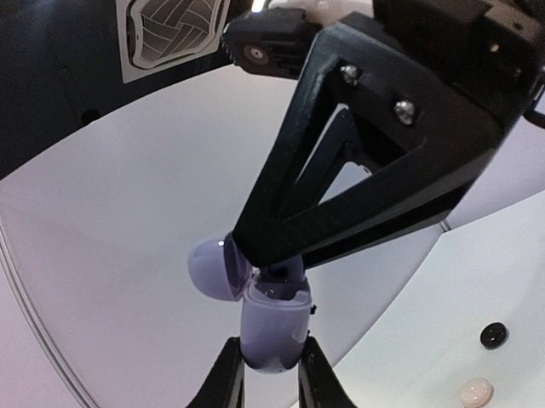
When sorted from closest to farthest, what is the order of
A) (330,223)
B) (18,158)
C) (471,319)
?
(330,223) → (471,319) → (18,158)

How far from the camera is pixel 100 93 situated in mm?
2082

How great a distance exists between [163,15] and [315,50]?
89.81 inches

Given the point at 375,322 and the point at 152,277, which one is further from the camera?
the point at 375,322

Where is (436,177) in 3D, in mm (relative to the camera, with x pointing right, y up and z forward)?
(41, 6, 64)

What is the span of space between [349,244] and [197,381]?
646 millimetres

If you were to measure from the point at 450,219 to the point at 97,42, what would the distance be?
2.393 m

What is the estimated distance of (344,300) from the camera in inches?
29.58

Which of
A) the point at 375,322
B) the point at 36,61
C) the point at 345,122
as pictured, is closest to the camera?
the point at 345,122

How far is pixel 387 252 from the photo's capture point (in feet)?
2.794

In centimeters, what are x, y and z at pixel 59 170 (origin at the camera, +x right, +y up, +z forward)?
(-56.8, 8.0, 63.8)

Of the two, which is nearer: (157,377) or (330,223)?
(330,223)

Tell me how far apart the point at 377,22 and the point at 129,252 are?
27.24 inches

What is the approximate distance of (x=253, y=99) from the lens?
91.0 cm

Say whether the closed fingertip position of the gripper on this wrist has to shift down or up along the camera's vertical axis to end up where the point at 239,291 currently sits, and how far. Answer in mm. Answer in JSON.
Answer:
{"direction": "up", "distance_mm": 25}

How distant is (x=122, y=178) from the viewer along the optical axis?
68.9 cm

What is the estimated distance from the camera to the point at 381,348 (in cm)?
59.2

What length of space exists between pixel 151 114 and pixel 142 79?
1885 mm

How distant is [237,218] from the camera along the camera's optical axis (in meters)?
0.748

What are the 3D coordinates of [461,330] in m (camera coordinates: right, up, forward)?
(0.366, -0.249, 0.435)

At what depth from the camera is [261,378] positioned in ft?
2.006

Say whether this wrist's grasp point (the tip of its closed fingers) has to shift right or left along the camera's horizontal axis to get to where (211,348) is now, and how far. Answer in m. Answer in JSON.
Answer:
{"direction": "left", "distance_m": 0.138}

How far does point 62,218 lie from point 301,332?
74.5 centimetres

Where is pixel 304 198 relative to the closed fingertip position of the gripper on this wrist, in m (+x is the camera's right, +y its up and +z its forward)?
(0.013, 0.053, 0.023)

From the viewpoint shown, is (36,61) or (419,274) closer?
(419,274)

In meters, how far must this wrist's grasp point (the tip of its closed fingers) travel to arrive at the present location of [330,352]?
0.706

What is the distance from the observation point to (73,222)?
610 mm
